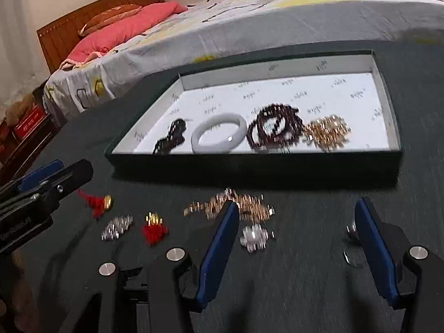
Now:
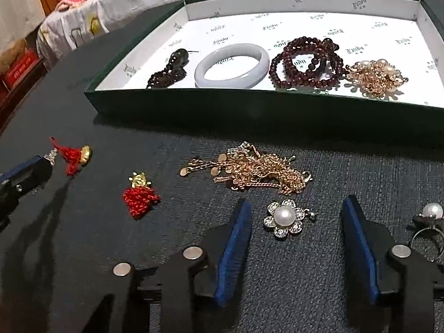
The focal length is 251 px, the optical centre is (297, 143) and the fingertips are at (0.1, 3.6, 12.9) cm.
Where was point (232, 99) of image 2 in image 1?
[219, 159]
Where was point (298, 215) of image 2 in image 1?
[263, 236]
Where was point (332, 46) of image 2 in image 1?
[292, 111]
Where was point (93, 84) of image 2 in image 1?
[110, 148]
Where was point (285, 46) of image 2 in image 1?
[258, 113]
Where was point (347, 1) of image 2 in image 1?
[311, 65]
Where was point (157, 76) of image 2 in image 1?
[162, 142]
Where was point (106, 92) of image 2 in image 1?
[122, 155]
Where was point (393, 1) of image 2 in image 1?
[350, 59]
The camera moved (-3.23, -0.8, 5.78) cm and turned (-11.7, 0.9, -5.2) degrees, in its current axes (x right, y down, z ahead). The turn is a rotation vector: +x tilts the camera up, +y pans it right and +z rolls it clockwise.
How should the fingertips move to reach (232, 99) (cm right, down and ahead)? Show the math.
Match in image 1: (219, 159)
Lens distortion: too large to triangulate
Estimated depth: about 14.5 cm
Right of the camera = (x - centre x) * depth / focal length = (232 - 297) * 14.5 / 251 = -3.8 cm
Down from the camera = (y - centre y) * depth / focal length = (99 - 143) * 14.5 / 251 = -2.5 cm
Offset = (right, down, depth) - fingertips = (-3.8, -2.5, 14.5) - (0.1, 3.6, 12.9) = (-3.9, -6.1, 1.6) cm
Would closing now pinch that exact spot? no
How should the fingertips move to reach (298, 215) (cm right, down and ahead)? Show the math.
Match in image 1: (263, 236)
Lens distortion: small
Without the rotation = (263, 236) rotated by (11.7, -0.9, 5.2) degrees = (255, 178)
Parallax in x = 255 - 298 = -43 px
Pixels from centre = 255 - 297 = -42 px
Depth = (focal length * move right - pixels from centre * move ahead) / parallax = (251 * (-3.23) - (-42) * 5.78) / (-43) = (-810.73 - (-242.76)) / (-43) = -567.97 / (-43) = 13.2 cm
Right of the camera = (x - centre x) * depth / focal length = (298 - 297) * 13.2 / 251 = 0.1 cm
Down from the camera = (y - centre y) * depth / focal length = (215 - 143) * 13.2 / 251 = 3.8 cm
Offset = (right, down, depth) - fingertips = (0.1, 3.8, 13.2) - (0.1, 3.6, 12.9) = (0.0, 0.2, 0.3) cm
Would closing now pinch that exact spot? yes
